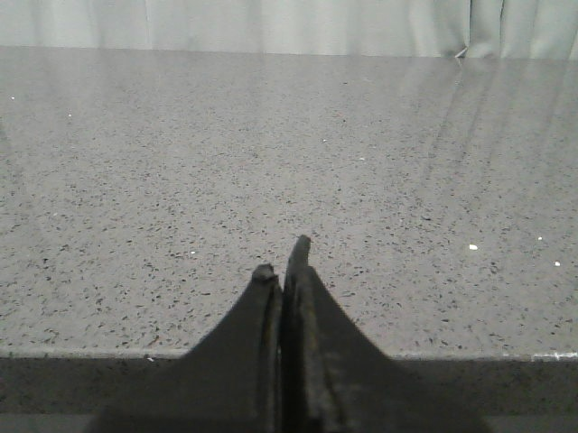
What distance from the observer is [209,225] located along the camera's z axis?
0.273 meters

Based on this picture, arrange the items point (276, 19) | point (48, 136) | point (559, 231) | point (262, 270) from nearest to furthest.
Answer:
point (262, 270) → point (559, 231) → point (48, 136) → point (276, 19)

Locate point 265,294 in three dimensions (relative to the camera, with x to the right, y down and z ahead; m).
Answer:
(-0.005, 0.022, 0.101)

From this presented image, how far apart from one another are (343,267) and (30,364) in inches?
5.90

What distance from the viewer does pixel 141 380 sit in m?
0.189

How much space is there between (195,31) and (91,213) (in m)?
0.532

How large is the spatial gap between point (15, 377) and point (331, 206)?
7.64 inches

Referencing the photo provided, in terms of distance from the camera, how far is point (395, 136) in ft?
1.369

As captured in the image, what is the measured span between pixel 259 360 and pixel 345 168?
11.36 inches

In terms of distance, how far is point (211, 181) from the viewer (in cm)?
32.6

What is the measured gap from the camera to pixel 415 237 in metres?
0.266

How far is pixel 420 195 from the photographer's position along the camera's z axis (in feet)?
1.032

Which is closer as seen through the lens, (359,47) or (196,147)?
(196,147)

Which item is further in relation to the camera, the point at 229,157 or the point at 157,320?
the point at 229,157

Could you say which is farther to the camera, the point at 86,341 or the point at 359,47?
the point at 359,47

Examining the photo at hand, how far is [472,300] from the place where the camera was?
0.218 meters

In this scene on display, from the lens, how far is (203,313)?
0.206 meters

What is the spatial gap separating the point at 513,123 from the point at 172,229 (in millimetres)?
369

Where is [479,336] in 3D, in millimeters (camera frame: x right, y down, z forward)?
(84, 62, 198)

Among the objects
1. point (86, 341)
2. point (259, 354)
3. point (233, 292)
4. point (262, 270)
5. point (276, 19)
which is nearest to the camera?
point (259, 354)

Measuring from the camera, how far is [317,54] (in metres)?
0.756

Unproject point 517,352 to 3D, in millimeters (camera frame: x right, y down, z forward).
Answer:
(97, 66, 190)

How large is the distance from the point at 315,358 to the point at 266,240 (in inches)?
7.35
